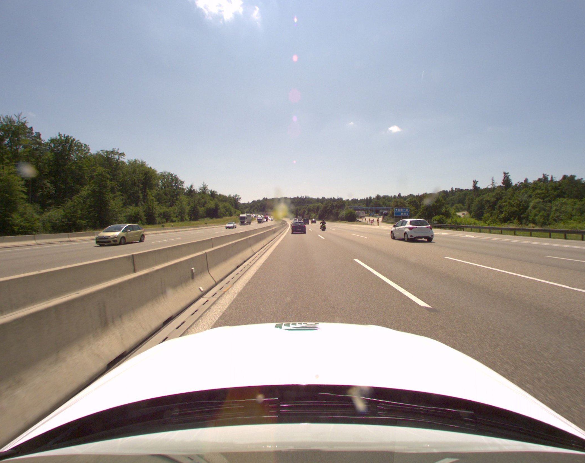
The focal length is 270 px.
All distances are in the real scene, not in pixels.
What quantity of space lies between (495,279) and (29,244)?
15.0 metres

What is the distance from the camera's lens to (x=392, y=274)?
754cm

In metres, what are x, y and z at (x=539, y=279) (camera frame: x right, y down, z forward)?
(5.88, 1.12, 6.48)

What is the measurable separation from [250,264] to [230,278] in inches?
91.6

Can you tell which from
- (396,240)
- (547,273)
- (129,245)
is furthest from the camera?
(129,245)

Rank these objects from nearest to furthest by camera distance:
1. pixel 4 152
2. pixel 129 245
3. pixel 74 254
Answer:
pixel 74 254, pixel 129 245, pixel 4 152

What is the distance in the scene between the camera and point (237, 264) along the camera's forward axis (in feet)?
29.9

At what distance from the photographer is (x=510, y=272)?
7.37 metres

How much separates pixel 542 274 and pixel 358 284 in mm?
4980

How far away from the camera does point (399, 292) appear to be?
556 cm

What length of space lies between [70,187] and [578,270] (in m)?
103

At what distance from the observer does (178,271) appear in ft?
16.6

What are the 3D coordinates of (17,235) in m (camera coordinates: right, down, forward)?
(-10.31, 0.12, 10.21)

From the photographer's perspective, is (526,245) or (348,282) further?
(526,245)

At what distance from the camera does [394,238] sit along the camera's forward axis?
2016 centimetres

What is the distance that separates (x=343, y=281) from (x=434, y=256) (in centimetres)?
574

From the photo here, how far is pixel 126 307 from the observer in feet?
11.5

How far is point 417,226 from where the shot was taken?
16.3 m

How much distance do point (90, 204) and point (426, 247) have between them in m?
78.5

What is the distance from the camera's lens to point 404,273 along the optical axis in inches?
298

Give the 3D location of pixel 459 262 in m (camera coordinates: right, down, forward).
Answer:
(5.61, 1.01, 9.14)

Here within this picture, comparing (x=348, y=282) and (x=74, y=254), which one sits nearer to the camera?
(x=348, y=282)

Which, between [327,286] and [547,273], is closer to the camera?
[327,286]
